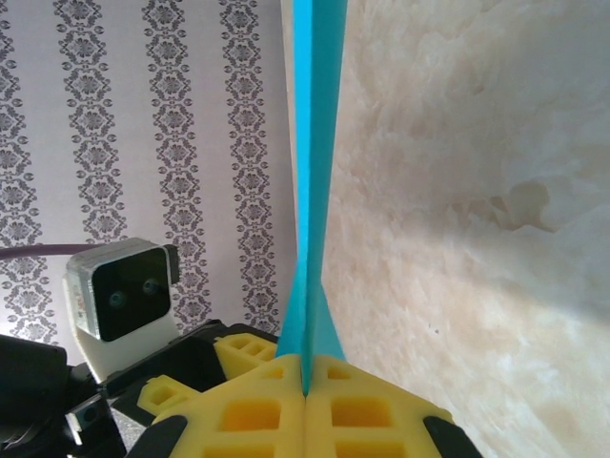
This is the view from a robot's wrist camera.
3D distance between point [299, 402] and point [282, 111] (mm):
712
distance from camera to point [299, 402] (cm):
7
